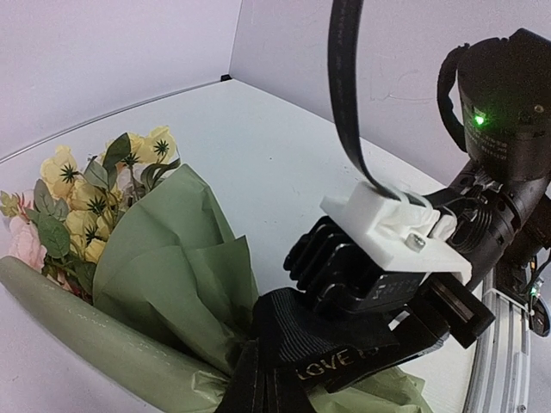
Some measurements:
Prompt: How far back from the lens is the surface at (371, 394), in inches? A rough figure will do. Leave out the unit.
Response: 6

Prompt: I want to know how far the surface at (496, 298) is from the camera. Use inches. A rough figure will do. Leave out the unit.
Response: 13

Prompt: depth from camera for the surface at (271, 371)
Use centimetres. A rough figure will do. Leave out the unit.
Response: 7

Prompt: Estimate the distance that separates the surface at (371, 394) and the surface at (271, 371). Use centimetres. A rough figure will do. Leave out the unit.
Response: 14

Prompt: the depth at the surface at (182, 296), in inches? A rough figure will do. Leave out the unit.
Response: 8

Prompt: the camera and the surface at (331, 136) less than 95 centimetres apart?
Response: yes

